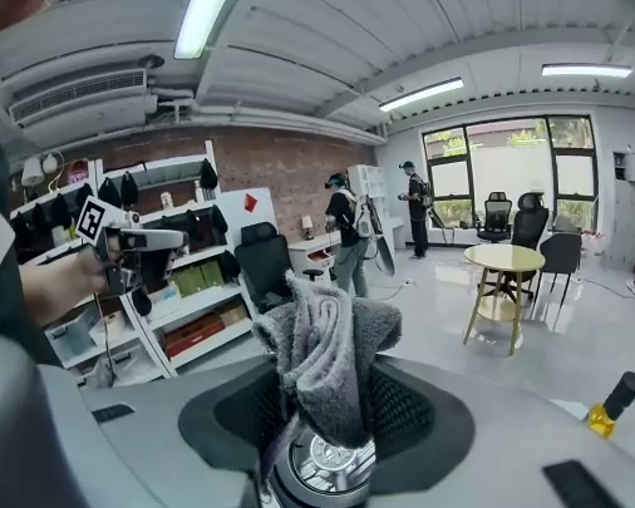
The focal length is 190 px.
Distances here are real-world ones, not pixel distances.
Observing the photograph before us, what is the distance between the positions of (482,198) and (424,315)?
10.713 feet

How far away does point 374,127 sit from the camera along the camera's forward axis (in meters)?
4.038

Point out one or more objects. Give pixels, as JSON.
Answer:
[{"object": "cloth", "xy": [329, 346]}]

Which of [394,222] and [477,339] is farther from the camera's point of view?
[394,222]

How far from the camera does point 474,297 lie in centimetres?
182.2

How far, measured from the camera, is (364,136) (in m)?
3.587

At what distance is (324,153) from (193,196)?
2.431 m

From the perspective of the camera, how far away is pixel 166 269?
0.248 meters

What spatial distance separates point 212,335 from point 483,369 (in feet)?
8.245

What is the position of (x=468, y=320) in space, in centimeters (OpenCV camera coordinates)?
(150.8, 65.8, 151.6)

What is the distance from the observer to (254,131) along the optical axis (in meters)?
2.489

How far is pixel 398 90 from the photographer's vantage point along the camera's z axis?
7.983 feet

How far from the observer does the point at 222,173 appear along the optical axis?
7.426ft

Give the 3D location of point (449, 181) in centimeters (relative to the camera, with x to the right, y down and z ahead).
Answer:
(294.5, -166.1, 357.7)

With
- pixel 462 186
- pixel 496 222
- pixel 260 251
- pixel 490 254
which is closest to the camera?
pixel 490 254

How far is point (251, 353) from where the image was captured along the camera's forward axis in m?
1.729

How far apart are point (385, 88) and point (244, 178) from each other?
2604 millimetres
